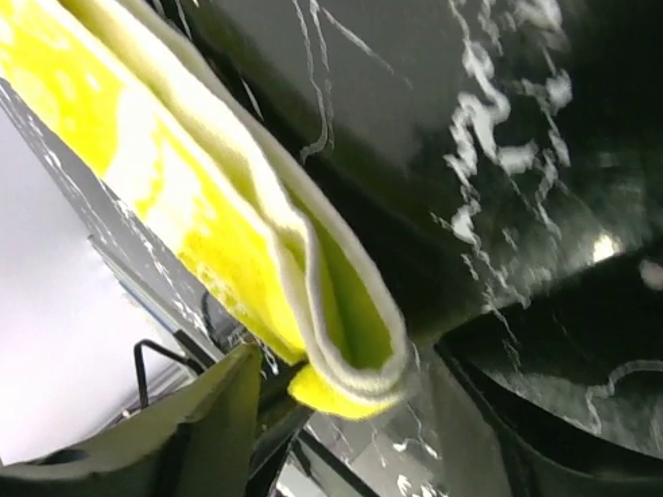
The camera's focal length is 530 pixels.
### Compare the spot at x=585, y=85 with the spot at x=604, y=329: which one is closer to the camera?
The spot at x=585, y=85

### How far into the scene is the spot at x=600, y=12, counting from the camera? Measure in mm. Roughly is fine.
63 mm

### Determine the distance from the spot at x=510, y=32 to the spot at x=600, y=12. Measure in mm. Roughly is fine.
13 mm

### Let me check the distance from the spot at x=290, y=404 to the spot at x=585, y=85. Measure in mm. Roughly is fine.
174 mm

### Determine whether the spot at x=510, y=32 is positioned at a distance of less than 100 mm from the camera. Write 1 for yes and 0 for no.
1

### the depth at the spot at x=80, y=177? Measure in mm. Roughly is fine.
427 mm

### Find the distance between the spot at x=290, y=404 and the camera. Measure in mm. Roughly is fine.
213 mm

### What's the distance to the spot at x=130, y=486 from the camera position? Measure in mm. Roughly is fine.
62 mm

